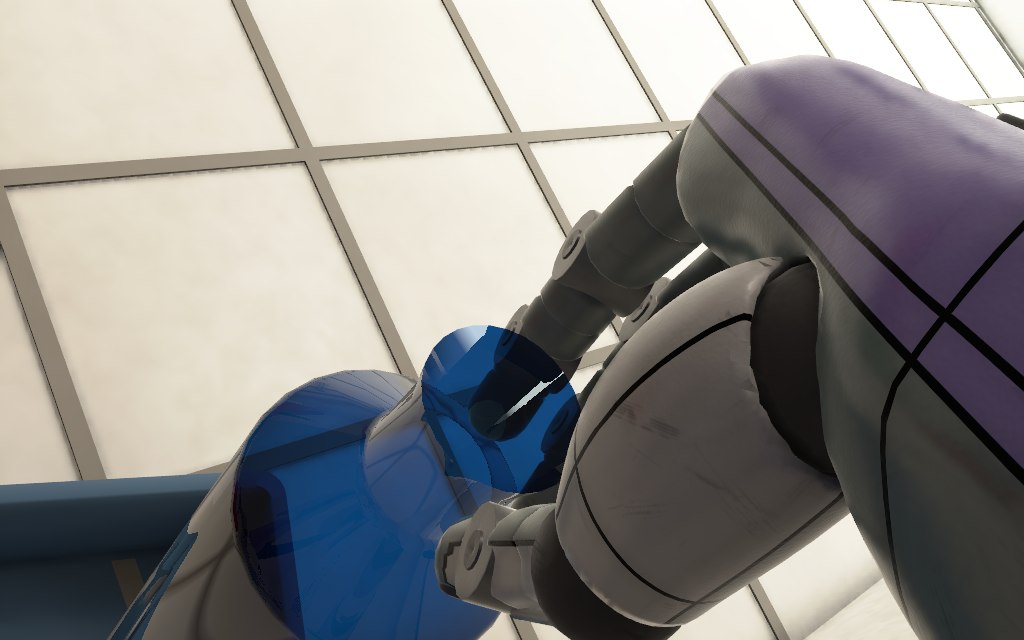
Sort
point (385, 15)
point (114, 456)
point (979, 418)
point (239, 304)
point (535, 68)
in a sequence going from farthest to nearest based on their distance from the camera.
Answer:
point (535, 68), point (385, 15), point (239, 304), point (114, 456), point (979, 418)

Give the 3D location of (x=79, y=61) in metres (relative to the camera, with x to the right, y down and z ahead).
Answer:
(-0.410, -0.245, 0.855)

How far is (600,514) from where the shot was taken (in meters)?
0.104

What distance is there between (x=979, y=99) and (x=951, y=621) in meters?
2.309

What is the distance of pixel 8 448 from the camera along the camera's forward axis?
26.28 inches

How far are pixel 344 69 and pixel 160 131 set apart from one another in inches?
9.76

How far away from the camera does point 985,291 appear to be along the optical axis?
0.218ft

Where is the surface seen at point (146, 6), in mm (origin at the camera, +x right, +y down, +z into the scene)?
(-376, -323, 928)

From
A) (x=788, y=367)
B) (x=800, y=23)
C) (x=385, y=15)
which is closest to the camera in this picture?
(x=788, y=367)

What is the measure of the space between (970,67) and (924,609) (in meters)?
2.393

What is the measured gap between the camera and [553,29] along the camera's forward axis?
4.256 ft

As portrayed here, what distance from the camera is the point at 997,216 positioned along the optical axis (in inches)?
2.73

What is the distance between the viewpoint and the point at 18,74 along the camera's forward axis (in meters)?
0.815

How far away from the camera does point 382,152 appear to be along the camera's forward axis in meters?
1.001

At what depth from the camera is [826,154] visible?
0.095 metres

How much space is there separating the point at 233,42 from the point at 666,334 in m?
0.973

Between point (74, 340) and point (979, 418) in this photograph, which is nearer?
point (979, 418)

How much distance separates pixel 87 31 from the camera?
876mm

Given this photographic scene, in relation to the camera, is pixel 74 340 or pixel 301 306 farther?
pixel 301 306

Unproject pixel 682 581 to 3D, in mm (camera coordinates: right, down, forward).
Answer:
(19, 30, 102)

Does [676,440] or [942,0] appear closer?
[676,440]

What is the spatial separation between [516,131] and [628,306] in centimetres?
99.7

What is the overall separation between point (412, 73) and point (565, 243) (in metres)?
0.967
